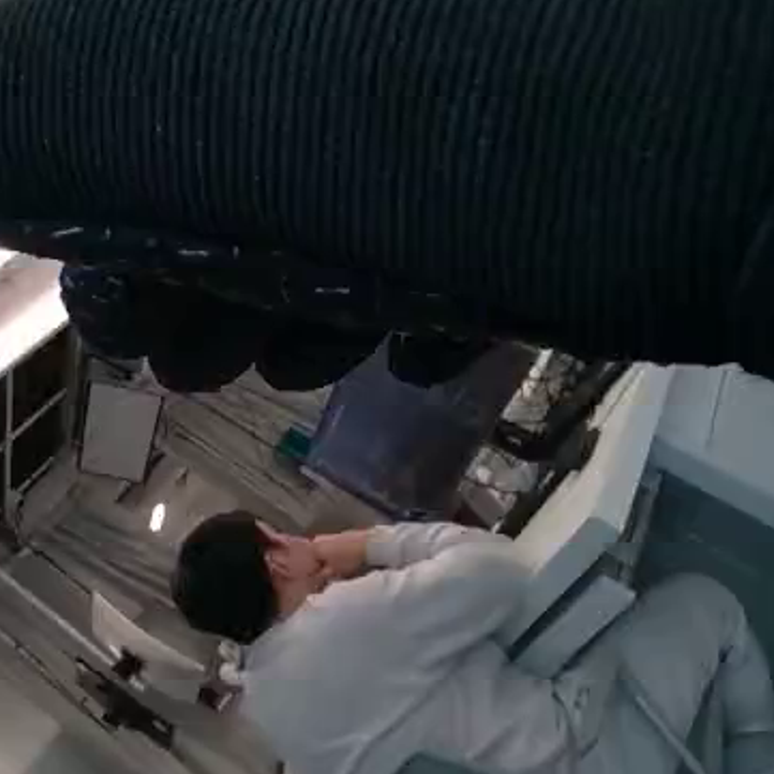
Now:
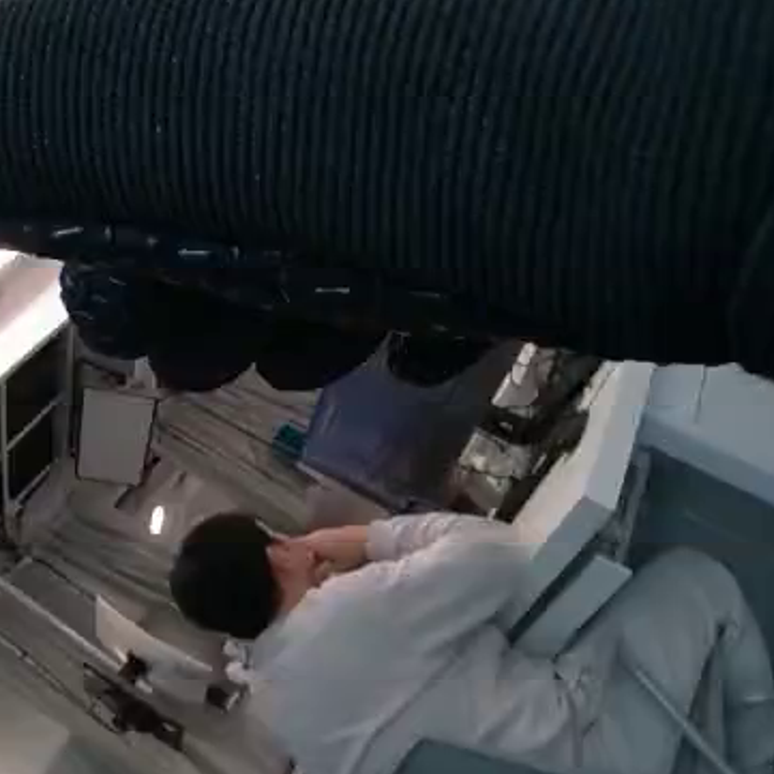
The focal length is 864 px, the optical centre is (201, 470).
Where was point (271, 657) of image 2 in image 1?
[267, 660]
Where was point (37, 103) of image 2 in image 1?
on the gripper
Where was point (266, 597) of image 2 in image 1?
[264, 600]
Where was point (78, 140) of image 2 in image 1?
on the gripper
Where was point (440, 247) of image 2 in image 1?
on the gripper
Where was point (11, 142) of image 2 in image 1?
on the gripper
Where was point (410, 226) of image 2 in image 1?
on the gripper
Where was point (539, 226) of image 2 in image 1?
on the gripper
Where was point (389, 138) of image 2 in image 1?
on the gripper
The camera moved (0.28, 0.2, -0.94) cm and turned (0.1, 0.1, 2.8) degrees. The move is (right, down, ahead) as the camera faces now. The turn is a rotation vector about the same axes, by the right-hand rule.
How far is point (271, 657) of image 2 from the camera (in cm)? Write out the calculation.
In image 1: (267, 660)
Lens distortion: small
Without the rotation = (267, 660) rotated by (-0.1, -0.1, -2.8) degrees = (275, 658)
Disparity in x = 275 − 271 = 4 px, too small to triangulate
Depth ≈ 117.1 cm
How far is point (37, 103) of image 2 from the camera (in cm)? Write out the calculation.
In image 1: it moves with the camera, so can't triangulate
Depth ≈ 6.9 cm
